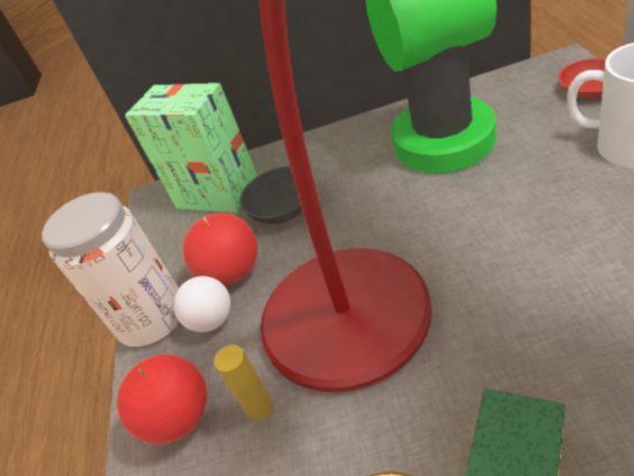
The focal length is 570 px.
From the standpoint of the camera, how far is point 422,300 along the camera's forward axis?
1.766 feet

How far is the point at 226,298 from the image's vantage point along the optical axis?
0.584m

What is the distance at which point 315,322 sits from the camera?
21.74 inches

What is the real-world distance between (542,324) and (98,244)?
1.322 feet

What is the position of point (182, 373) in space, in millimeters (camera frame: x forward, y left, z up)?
(494, 115, -116)

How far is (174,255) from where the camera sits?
70.7 cm

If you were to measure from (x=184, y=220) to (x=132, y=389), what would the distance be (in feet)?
1.005

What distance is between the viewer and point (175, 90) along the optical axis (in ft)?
2.267

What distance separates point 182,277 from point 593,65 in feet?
1.948

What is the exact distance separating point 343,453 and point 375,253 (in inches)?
8.22

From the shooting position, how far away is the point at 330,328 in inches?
21.33

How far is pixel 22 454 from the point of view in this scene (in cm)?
133.6

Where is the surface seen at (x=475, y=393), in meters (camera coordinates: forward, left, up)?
(0.477, -0.133, -0.130)

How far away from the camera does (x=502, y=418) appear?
42.0 centimetres

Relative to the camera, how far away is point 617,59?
1.988ft

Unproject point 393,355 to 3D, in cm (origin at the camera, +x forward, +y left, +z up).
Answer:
(50.3, -6.8, -10.3)

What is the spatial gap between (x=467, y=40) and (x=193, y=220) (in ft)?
1.299

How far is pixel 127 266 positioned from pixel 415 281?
0.274 metres
